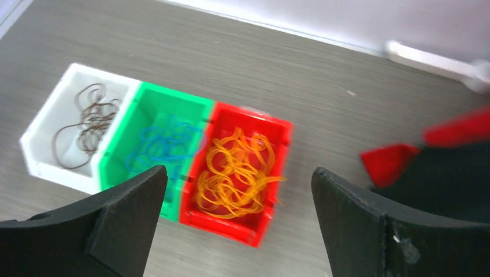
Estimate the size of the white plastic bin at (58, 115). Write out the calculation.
Real size ≈ 18.4 cm
Edge pixels: (53, 182), (96, 69)
Apparent size = √((96 − 53)² + (182 − 69)²) = 121 px
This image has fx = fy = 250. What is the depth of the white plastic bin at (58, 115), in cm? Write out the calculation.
Distance from the camera = focal length × real size / apparent size = 250 × 18.4 / 121 = 38.0 cm
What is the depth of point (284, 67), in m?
0.49
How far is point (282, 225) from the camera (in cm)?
38.8
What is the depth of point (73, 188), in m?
0.40
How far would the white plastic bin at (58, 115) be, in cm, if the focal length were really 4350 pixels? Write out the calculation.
Distance from the camera = focal length × real size / apparent size = 4350 × 18.4 / 121 = 661.5 cm
